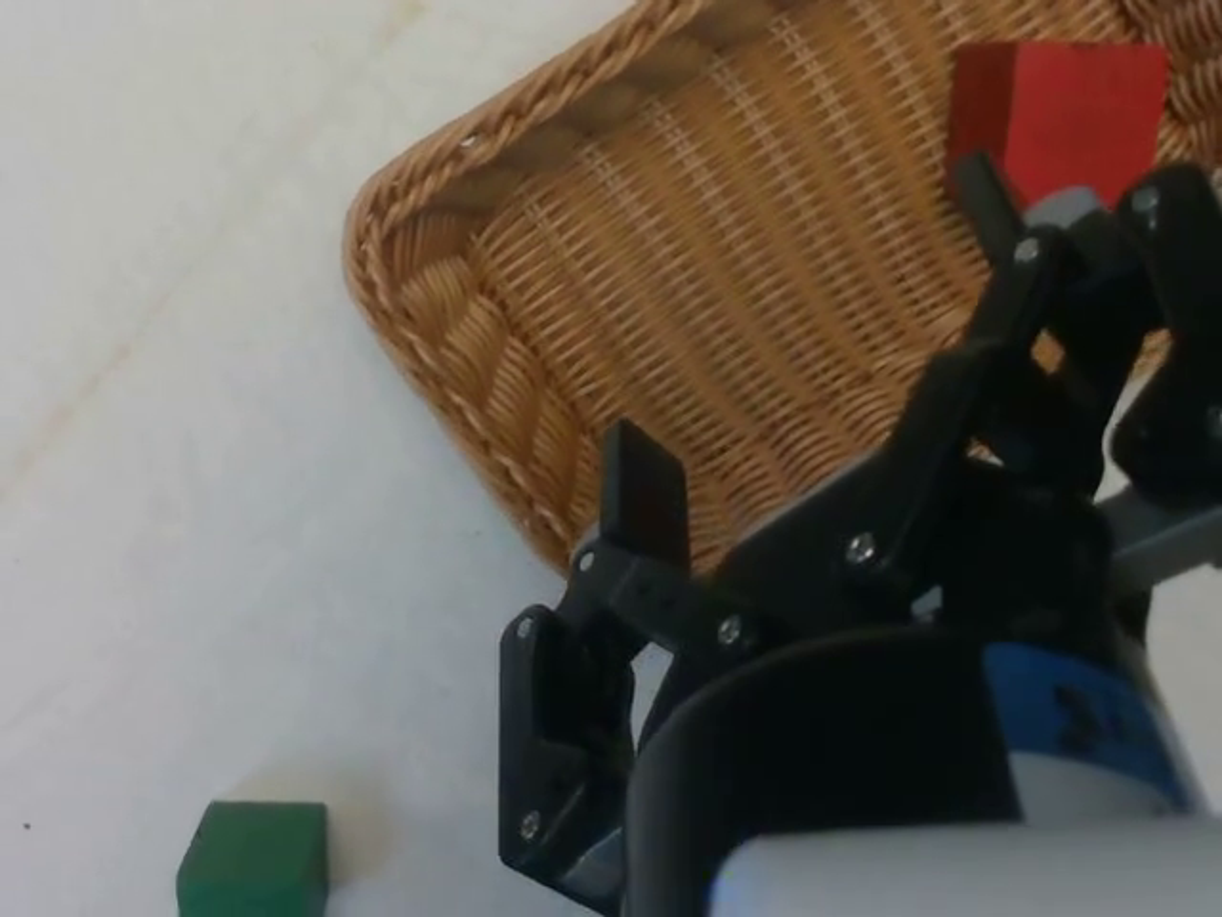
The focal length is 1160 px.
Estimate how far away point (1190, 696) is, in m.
0.50
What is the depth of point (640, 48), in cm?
34.7
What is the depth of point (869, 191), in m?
0.41
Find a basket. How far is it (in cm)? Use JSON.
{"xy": [438, 304], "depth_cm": 38.8}
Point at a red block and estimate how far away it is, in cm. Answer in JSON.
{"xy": [1058, 117], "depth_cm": 35.7}
